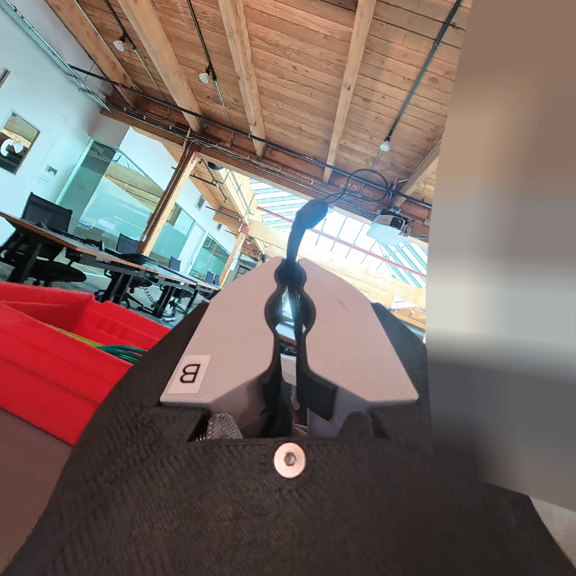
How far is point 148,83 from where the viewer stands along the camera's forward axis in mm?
4288

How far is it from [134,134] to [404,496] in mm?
6429

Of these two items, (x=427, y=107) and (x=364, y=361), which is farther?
(x=427, y=107)

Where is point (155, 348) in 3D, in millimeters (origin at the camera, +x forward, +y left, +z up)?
(79, 39, -18)

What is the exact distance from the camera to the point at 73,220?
4736mm

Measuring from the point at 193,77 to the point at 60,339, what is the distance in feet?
15.69

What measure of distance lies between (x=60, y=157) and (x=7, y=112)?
0.89 m

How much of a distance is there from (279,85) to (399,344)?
4.05 m

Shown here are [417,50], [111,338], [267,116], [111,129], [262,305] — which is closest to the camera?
[262,305]

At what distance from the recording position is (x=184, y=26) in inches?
117.74

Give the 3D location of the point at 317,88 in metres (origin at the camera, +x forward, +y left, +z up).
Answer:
(3.015, -0.355, 2.349)

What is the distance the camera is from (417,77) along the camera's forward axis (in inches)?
93.45

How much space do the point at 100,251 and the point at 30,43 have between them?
3767 millimetres

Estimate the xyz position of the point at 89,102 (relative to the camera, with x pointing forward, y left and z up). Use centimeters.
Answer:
(455.8, 345.4, 324.3)

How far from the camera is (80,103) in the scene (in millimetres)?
4421

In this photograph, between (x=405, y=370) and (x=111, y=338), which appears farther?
(x=111, y=338)

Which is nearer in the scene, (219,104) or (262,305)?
(262,305)

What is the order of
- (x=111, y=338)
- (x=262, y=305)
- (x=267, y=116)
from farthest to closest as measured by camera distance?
(x=267, y=116) > (x=111, y=338) > (x=262, y=305)

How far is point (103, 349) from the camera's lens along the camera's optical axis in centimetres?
34.8

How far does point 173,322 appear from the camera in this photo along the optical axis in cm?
429.8

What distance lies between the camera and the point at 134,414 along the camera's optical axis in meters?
0.06

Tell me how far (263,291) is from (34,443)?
0.33 metres

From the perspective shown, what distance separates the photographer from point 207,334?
0.274 ft
